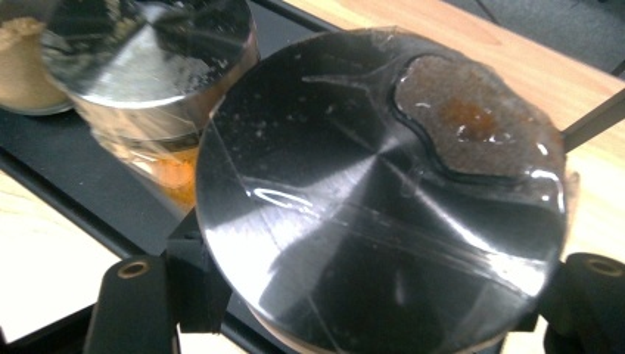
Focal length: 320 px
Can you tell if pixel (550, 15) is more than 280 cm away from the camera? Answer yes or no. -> no
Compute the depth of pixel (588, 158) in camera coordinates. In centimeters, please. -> 26.6 cm.
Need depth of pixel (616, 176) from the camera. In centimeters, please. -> 25.8 cm.
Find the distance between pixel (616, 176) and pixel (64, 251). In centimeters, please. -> 42.4 cm or so.
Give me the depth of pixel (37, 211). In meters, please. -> Around 0.230 m.
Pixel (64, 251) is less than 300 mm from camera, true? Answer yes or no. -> yes
